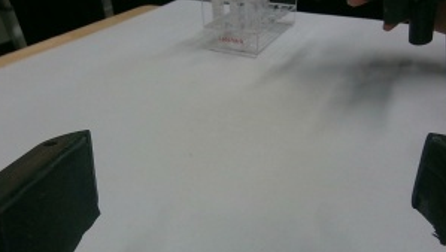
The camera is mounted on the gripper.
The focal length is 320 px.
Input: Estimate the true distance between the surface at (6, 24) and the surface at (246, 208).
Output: roughly 182.4 cm
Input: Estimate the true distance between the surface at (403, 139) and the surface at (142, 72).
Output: roughly 28.9 cm
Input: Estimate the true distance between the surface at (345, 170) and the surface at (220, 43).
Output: roughly 27.3 cm
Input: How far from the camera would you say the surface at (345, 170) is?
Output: roughly 24.0 cm
